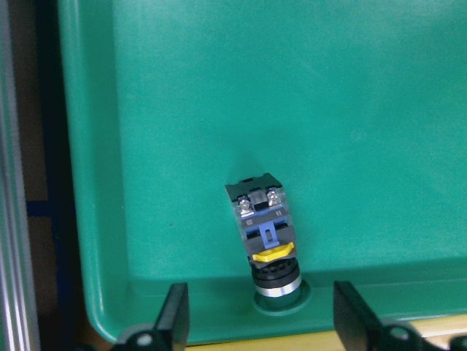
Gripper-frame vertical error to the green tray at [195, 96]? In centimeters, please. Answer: up 9.9
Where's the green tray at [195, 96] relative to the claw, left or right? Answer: left
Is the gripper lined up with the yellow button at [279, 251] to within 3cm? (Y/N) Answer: Y.
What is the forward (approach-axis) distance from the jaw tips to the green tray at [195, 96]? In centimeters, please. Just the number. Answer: 5.2
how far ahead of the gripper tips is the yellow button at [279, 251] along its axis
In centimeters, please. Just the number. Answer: 3.4
